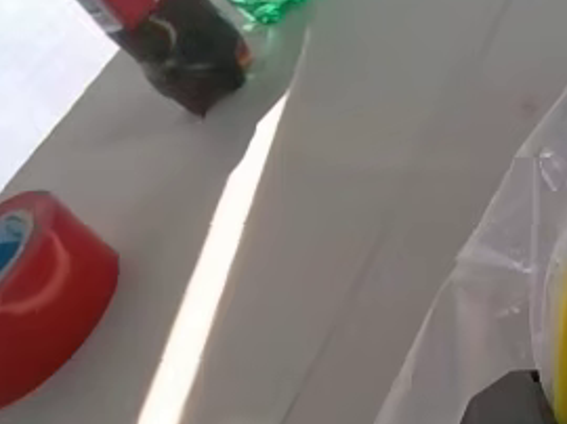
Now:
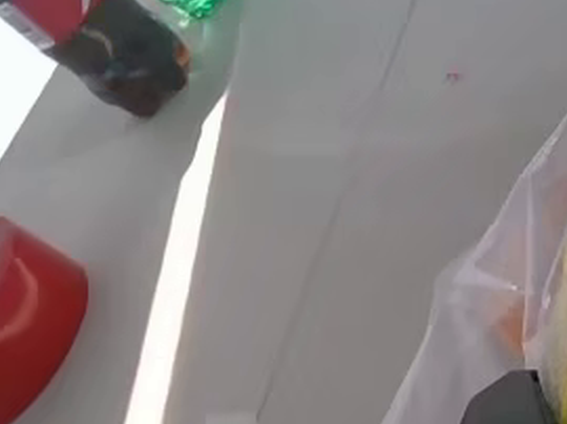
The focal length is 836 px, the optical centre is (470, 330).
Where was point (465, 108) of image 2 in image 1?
[530, 139]
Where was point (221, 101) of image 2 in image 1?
[278, 105]
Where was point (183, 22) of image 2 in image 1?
[248, 25]
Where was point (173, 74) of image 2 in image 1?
[231, 74]
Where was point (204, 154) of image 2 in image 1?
[255, 155]
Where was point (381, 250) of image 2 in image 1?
[429, 271]
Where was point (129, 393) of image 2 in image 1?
[149, 383]
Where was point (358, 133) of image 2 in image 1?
[416, 152]
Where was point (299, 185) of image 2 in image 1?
[350, 197]
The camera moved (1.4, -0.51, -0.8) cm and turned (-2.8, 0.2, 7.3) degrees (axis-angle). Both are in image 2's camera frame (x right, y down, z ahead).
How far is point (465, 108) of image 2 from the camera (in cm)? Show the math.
Same point in image 1: (530, 139)
Lens distortion: small
Corrected for the turn = (530, 139) rotated by (2.8, -0.2, -7.3) degrees = (500, 90)
Parallax in x = 500 - 465 = 35 px
Pixels from centre = 500 - 470 = 30 px
Depth = (focal length * move right - pixels from centre * move ahead) / parallax = (836 * 1.4 - 30 * (-0.8)) / 35 = (1170.4 - (-24)) / 35 = 1194.4 / 35 = 34.1 cm
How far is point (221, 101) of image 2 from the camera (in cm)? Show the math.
Same point in image 1: (278, 105)
Lens distortion: small
Corrected for the turn = (278, 105) rotated by (2.8, -0.2, -7.3) degrees = (242, 87)
Parallax in x = 242 - 221 = 21 px
Pixels from centre = 242 - 470 = -228 px
Depth = (focal length * move right - pixels from centre * move ahead) / parallax = (836 * 1.4 - (-228) * (-0.8)) / 21 = (1170.4 - 182.4) / 21 = 988 / 21 = 47.0 cm
